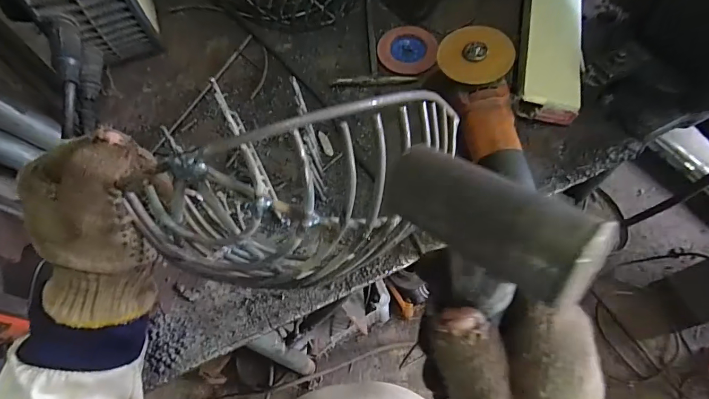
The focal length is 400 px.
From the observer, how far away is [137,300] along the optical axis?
26.4 cm

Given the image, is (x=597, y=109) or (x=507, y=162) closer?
(x=507, y=162)

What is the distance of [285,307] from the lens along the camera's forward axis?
0.450 meters

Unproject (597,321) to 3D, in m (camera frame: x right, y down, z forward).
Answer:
(0.765, 0.384, 1.248)

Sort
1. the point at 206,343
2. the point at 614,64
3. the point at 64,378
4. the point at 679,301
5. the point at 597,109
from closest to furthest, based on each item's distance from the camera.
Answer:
the point at 64,378 < the point at 206,343 < the point at 614,64 < the point at 597,109 < the point at 679,301

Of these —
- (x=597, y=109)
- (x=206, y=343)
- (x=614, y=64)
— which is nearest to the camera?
(x=206, y=343)

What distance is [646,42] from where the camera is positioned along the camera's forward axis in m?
0.509

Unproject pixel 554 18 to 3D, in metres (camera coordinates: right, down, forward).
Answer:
(0.286, -0.258, 0.565)

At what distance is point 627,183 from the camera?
56.60 inches

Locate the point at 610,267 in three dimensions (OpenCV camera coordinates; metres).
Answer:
(0.839, 0.222, 1.301)

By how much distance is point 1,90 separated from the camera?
1.026 meters

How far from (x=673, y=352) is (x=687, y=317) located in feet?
0.377

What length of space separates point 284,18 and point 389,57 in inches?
7.10

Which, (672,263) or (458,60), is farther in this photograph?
(672,263)

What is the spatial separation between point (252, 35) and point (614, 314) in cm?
131.4

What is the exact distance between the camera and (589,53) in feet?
2.020

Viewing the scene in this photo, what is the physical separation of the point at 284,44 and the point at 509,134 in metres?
0.395

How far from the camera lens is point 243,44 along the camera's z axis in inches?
25.61

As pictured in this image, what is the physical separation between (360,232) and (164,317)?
1.099 feet

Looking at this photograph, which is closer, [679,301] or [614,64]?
[614,64]

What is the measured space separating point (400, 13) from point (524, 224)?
24.94 inches

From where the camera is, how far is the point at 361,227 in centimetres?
22.5

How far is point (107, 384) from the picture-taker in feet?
0.822
